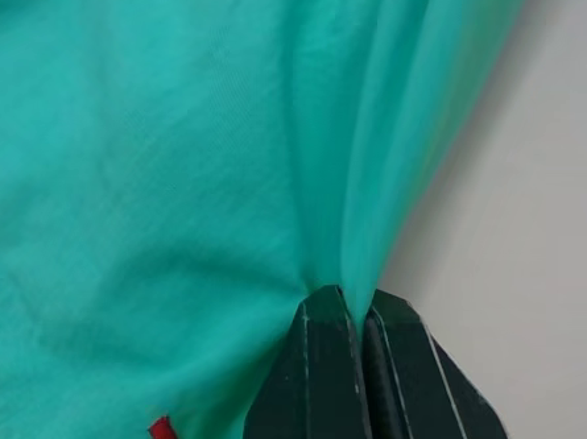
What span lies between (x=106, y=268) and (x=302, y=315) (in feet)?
0.127

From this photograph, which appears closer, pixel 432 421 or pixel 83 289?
pixel 432 421

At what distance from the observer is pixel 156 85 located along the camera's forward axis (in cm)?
9.4

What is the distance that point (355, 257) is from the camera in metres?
0.083

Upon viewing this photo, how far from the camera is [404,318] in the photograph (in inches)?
3.03

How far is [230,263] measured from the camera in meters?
0.093

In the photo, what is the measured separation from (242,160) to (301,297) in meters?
0.026

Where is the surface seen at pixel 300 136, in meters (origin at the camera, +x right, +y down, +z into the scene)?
(0.001, -0.015, 0.095)

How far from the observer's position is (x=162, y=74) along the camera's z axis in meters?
0.094

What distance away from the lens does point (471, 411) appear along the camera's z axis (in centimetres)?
6.3

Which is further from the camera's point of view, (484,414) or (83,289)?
(83,289)

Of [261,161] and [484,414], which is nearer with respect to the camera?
[484,414]

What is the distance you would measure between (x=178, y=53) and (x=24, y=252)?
0.158 ft

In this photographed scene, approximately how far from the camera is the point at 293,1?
0.313ft

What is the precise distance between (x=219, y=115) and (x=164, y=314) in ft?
0.122

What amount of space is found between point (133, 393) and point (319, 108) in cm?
6.1

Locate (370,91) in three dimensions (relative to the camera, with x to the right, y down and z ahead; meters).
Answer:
(0.012, -0.021, 0.086)

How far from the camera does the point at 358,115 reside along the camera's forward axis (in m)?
0.088

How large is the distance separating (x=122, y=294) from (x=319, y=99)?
0.164ft

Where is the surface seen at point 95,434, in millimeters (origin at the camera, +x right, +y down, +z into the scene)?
(-35, 38, 88)

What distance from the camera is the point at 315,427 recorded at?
6.0 centimetres
